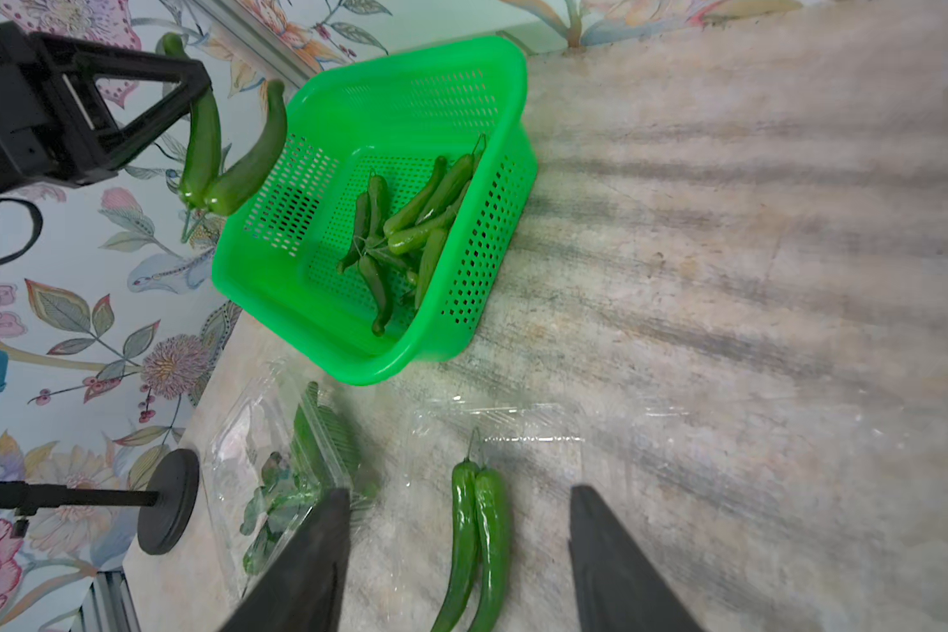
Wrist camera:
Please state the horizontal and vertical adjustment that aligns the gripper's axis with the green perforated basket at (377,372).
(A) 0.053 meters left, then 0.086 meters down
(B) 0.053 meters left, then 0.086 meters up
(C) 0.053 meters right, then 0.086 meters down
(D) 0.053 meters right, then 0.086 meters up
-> A
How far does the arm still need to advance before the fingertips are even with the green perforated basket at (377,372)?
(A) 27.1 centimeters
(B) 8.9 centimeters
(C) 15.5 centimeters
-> C
